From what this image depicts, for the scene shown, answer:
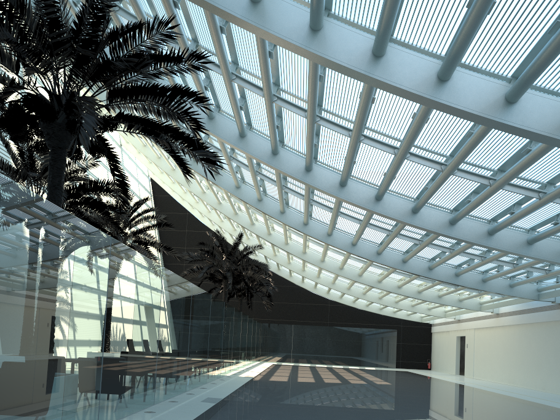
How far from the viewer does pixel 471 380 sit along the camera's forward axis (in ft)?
82.6

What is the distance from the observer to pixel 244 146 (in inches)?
559

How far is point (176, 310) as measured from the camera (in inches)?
447

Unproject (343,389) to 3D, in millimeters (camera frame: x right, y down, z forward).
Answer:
(2018, 5571, 16167)

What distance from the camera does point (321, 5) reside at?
7554 millimetres

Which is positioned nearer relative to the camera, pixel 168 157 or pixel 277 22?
pixel 277 22

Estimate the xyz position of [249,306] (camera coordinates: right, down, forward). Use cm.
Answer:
(-208, 660, 3647)

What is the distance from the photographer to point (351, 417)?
9.63 m

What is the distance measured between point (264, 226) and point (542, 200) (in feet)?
54.6

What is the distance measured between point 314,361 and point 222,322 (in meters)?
19.0

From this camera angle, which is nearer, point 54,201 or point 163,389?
point 54,201

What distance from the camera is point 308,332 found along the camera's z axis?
118 feet

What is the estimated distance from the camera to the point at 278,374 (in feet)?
74.4

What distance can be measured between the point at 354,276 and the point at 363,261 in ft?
9.62

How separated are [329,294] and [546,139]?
30.3m

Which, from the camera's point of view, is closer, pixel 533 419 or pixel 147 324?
pixel 147 324

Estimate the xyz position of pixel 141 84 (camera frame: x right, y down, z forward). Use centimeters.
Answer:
(-206, -183, 837)

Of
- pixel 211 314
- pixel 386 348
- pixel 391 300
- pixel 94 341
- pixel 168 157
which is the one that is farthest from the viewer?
pixel 386 348

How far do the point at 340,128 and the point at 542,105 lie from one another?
414 cm

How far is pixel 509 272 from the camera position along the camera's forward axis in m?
16.8

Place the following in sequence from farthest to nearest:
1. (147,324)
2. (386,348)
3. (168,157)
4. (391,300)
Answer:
(386,348)
(391,300)
(168,157)
(147,324)

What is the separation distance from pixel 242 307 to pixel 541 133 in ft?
104

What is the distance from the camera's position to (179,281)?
1164 centimetres
